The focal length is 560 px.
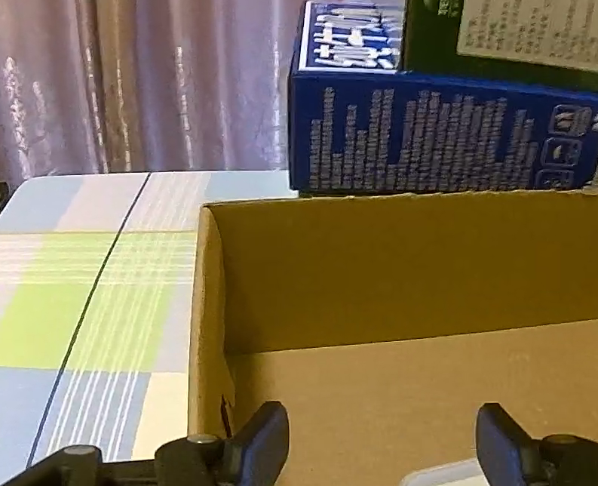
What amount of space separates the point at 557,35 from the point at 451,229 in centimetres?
15.1

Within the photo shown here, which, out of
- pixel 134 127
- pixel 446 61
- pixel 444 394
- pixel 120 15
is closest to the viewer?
pixel 446 61

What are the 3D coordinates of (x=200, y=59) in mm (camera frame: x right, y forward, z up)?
(-254, 1337, 454)

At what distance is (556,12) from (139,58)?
1.187 m

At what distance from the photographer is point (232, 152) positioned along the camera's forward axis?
4.931 feet

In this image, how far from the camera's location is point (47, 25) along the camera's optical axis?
4.155 feet

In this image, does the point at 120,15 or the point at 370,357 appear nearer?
the point at 370,357

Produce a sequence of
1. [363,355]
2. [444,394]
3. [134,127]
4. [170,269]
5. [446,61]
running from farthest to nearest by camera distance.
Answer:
1. [134,127]
2. [170,269]
3. [363,355]
4. [444,394]
5. [446,61]

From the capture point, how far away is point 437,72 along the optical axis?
35.0 cm

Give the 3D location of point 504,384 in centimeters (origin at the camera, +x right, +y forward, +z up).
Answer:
(14.7, 38.0, -10.2)

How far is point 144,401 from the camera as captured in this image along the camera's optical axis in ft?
1.223

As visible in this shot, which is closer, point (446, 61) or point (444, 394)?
point (446, 61)

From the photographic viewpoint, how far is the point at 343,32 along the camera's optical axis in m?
0.430

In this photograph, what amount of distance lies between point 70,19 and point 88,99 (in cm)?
21.8

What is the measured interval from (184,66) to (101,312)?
40.70 inches

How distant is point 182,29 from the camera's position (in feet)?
4.214

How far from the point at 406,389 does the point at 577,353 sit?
0.146 m

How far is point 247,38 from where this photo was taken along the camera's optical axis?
4.322 ft

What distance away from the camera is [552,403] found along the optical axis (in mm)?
364

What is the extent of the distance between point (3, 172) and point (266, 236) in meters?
1.455

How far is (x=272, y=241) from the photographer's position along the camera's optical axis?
346 millimetres

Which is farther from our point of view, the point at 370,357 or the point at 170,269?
the point at 170,269

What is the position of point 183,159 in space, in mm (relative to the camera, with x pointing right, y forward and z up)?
(-316, 1500, 226)
